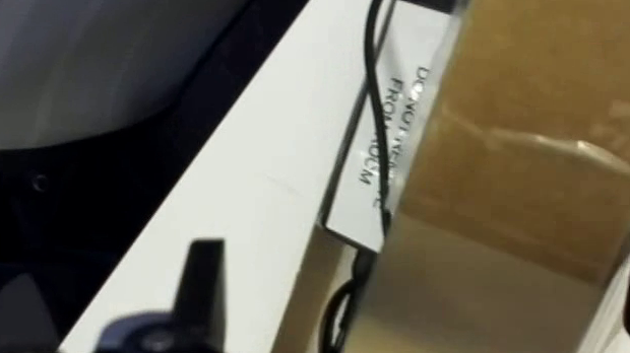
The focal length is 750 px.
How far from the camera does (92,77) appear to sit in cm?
61.7

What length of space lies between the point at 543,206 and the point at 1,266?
0.933 meters

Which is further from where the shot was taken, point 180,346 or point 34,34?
point 34,34

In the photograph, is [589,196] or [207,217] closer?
[589,196]

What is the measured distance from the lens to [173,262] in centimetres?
43.0

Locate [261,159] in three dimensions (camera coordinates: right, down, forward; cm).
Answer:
(-2.8, -0.9, 39.0)

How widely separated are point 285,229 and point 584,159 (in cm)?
24.5

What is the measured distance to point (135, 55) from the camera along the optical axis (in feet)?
2.094

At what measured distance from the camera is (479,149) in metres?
0.161

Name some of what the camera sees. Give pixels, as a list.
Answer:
- lid (532, 182)

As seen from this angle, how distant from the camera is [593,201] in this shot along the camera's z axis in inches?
6.04

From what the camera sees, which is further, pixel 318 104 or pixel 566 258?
pixel 318 104

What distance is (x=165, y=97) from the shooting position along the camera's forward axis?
0.746 meters

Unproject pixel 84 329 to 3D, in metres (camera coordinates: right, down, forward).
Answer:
(-0.150, 0.100, 0.479)

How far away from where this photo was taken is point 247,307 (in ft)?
1.325

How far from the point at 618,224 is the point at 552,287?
19 mm

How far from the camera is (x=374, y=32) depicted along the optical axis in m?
0.286

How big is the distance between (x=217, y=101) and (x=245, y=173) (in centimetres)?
89.9
